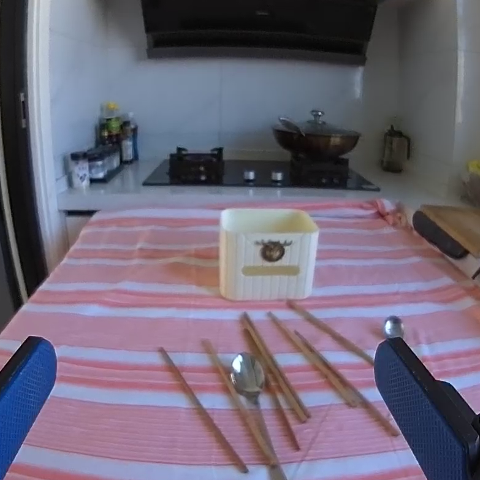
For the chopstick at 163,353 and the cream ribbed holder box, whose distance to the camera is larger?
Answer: The cream ribbed holder box, it's more distant.
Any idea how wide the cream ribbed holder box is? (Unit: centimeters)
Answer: Best guess: 16.0 centimeters.
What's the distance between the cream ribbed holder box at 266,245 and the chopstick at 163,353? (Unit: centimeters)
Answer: Just about 23.3 centimeters.
